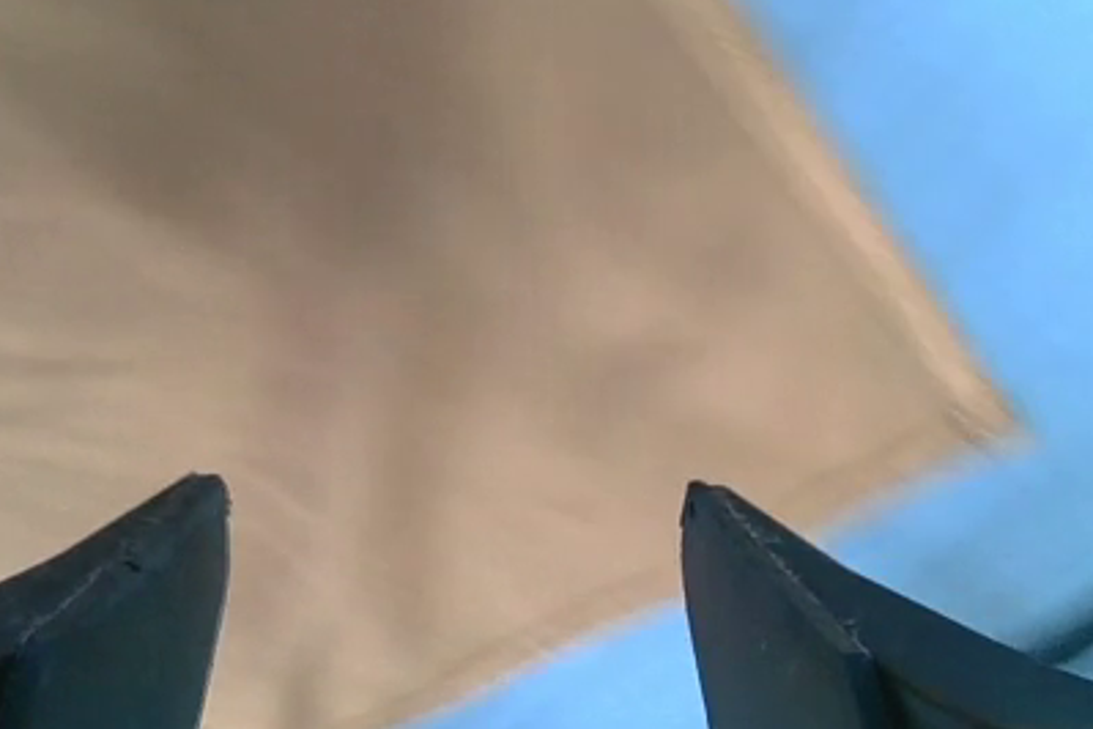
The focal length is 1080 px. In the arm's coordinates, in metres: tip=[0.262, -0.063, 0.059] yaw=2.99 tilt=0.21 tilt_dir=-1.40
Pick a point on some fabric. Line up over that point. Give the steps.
Fabric: pixel (110, 105)
Spot straight below the gripper: (474, 295)
Error right in the image ≈ -0.058 m
Error up in the image ≈ 0.035 m
Image right, in the arm's axes = (cos(yaw), sin(yaw)) = (cos(2.99), sin(2.99)) = (-0.989, 0.151)
Image up, in the arm's axes = (-sin(yaw), cos(yaw)) = (-0.151, -0.989)
Move = error right × image right + error up × image up = -0.058 × (-0.989, 0.151) + 0.035 × (-0.151, -0.989) = (0.052, -0.043) m
Target = tip + move = (0.262, -0.063) + (0.052, -0.043) = (0.314, -0.106) m
Length of the move = √(0.052² + (-0.043)²) = 0.067 m
Lined up to begin with (within 0.02 m)? 0.067 ≥ 0.02, so no
